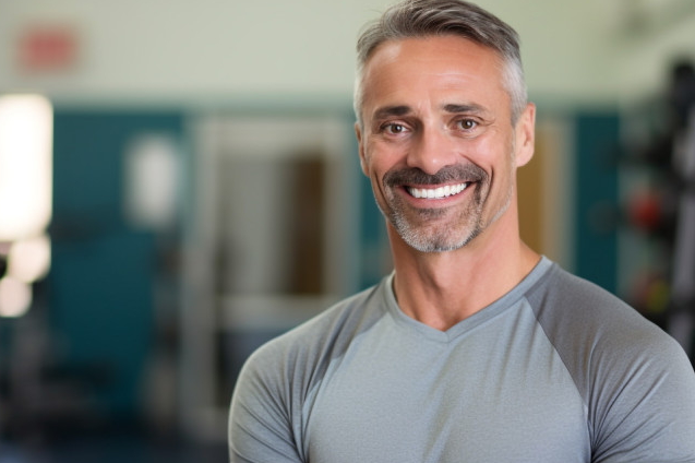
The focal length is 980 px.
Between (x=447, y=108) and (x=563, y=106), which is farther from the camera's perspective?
(x=563, y=106)

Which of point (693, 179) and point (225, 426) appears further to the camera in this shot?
point (225, 426)

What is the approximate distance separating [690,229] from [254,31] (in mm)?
3362

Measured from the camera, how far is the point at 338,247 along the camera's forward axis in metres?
6.24

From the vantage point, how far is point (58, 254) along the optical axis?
6275mm

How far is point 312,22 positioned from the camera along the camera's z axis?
6.19 meters

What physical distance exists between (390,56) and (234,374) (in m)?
5.13

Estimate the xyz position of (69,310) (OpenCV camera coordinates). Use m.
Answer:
(-1.80, 0.51, 6.29)

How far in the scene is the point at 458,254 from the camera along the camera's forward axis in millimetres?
1305

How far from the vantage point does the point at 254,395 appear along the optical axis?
1348mm

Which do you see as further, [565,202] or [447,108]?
[565,202]

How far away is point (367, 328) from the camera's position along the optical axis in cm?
135

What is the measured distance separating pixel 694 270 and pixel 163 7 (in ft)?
12.7

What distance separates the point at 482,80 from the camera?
126 cm

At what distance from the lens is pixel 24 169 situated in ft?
20.8

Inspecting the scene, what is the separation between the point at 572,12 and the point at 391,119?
17.0ft

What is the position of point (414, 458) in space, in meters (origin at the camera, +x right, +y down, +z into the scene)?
(0.08, 0.28, 1.21)

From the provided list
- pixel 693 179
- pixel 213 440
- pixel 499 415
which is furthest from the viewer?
pixel 213 440

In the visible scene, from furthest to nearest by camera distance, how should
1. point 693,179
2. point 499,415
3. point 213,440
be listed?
point 213,440 > point 693,179 > point 499,415

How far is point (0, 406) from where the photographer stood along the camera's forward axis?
6.18 meters

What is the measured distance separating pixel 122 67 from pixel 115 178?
71 centimetres

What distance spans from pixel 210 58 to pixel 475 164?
17.0ft

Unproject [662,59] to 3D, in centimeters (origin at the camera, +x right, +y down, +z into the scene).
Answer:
(166, -90, 516)
